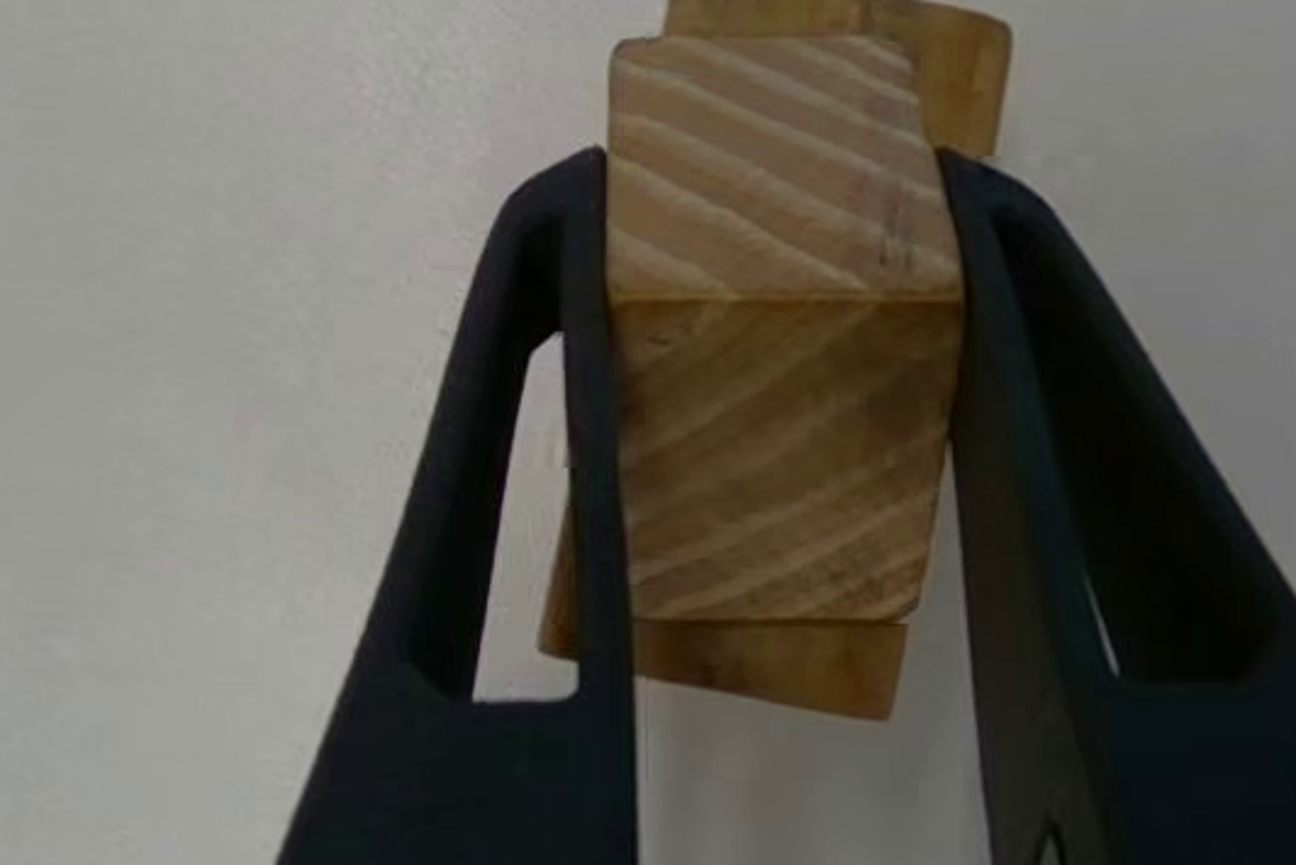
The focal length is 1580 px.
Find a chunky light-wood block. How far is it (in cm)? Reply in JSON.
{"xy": [780, 249], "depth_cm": 11.6}
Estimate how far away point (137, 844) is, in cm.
16.5
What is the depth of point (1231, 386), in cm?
17.5
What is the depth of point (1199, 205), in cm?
17.8
